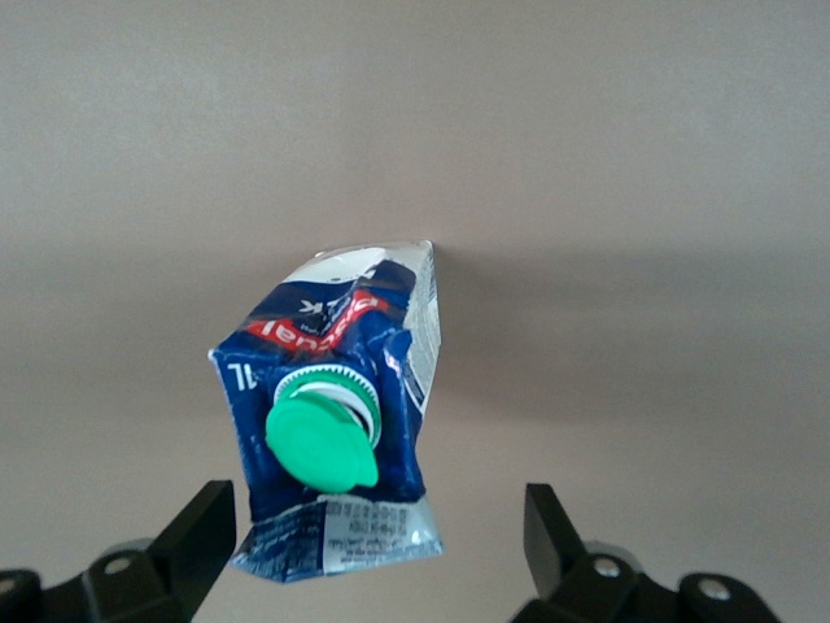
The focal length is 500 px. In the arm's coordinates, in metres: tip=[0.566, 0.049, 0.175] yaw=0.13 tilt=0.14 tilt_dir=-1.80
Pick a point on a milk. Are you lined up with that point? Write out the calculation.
Milk: pixel (337, 403)
Spot straight below the gripper: (385, 496)
Error right in the picture ≈ -0.008 m
Error up in the picture ≈ 0.043 m
Picture right, in the arm's axes = (cos(yaw), sin(yaw)) = (cos(0.13), sin(0.13)) = (0.992, 0.130)
Picture up, in the arm's axes = (-sin(yaw), cos(yaw)) = (-0.130, 0.992)
Move = error right × picture right + error up × picture up = -0.008 × (0.992, 0.130) + 0.043 × (-0.130, 0.992) = (-0.014, 0.042) m
Goal = tip + move = (0.566, 0.049) + (-0.014, 0.042) = (0.552, 0.091) m
Distance to move = √((-0.014)² + 0.042²) = 0.044 m
Lined up (within 0.02 m)? 0.044 ≥ 0.02, so no
